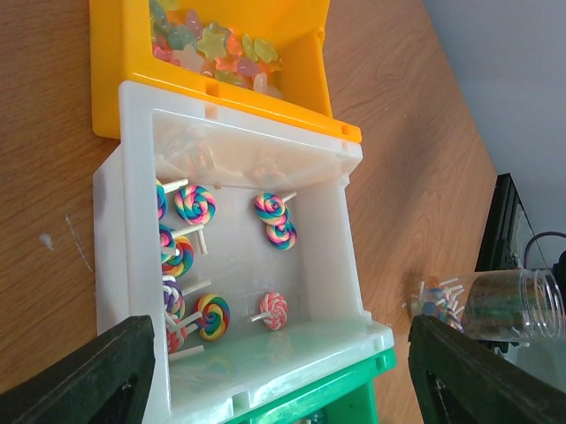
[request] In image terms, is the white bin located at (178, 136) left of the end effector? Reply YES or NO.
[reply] YES
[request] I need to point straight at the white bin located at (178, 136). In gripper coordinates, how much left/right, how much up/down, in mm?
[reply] 45 millimetres left; 39 millimetres up
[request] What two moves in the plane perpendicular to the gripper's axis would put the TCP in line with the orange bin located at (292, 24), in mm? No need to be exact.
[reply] 7 millimetres right; 92 millimetres up
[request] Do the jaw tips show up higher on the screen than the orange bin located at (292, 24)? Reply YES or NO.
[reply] NO
